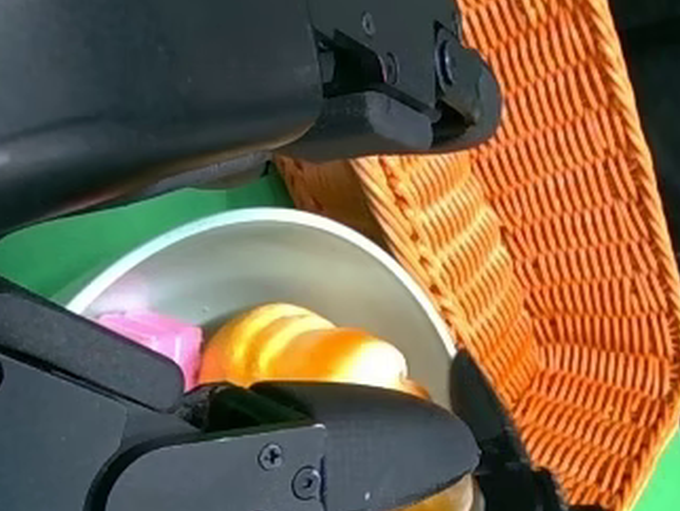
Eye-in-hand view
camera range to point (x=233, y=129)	8 cm
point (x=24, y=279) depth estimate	29 cm
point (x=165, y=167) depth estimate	8 cm
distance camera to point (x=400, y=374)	27 cm
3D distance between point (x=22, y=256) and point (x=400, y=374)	14 cm
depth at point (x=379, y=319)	30 cm
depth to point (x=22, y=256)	29 cm
